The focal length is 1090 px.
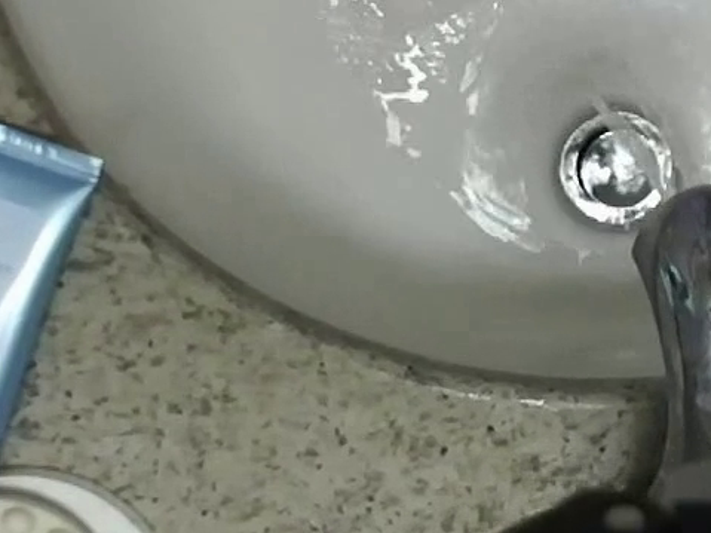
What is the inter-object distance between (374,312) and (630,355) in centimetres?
8.9

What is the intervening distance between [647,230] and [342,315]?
0.389ft

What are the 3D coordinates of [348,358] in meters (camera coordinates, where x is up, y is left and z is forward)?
(-0.031, 0.002, 0.369)

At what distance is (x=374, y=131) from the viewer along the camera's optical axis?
0.363 metres

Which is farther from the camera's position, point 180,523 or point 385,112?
point 180,523

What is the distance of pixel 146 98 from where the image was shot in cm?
37.2

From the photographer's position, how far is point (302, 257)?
374mm

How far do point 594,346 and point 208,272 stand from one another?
5.14 inches

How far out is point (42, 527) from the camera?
0.377 metres

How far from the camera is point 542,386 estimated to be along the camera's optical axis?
367mm

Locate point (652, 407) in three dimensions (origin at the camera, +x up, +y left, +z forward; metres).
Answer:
(-0.049, -0.102, 0.365)

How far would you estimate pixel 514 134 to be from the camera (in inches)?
14.04

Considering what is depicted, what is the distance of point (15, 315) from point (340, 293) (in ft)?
0.324

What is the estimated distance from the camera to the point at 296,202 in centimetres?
37.1

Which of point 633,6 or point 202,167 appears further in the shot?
point 202,167

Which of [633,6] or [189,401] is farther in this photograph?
[189,401]

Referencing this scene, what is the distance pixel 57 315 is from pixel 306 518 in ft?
0.343

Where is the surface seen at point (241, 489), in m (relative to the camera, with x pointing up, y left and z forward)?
(-0.076, 0.038, 0.381)

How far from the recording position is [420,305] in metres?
0.372

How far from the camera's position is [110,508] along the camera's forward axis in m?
0.382

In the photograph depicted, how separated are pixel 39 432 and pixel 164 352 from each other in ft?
0.163
